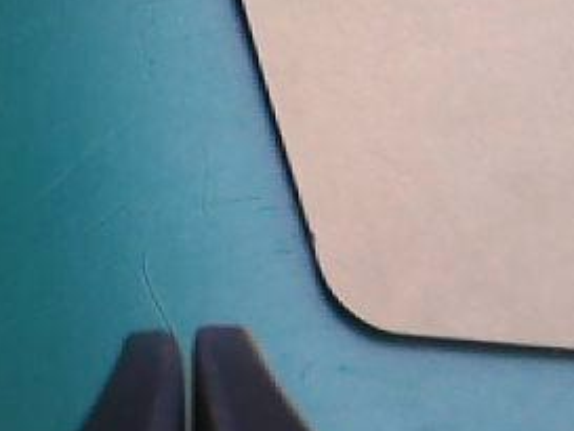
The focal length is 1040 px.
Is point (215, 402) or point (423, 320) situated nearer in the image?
point (215, 402)

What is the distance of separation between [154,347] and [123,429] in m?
0.018

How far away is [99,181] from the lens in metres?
0.243

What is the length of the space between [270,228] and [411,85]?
0.050 metres

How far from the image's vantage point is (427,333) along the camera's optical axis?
0.768 ft

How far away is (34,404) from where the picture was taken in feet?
0.737

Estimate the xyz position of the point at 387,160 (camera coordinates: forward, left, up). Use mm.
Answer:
(248, -24, 13)

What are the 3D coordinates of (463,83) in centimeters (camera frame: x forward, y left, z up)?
(25.6, -4.2, 3.2)

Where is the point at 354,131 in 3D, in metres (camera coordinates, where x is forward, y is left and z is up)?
(0.250, -0.016, 0.020)

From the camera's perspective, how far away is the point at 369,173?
0.809ft

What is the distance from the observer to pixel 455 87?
0.255 m

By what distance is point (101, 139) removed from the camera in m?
0.246

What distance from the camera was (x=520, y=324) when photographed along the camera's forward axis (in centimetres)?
23.6

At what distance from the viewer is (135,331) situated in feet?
0.757

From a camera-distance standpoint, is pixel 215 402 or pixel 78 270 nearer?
pixel 215 402

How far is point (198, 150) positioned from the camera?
0.247 m

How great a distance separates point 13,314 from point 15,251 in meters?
0.015

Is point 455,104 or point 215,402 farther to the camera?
point 455,104

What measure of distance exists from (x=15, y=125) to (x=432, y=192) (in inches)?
3.95

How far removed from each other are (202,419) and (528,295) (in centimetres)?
15.3

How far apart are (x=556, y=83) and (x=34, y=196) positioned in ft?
0.418
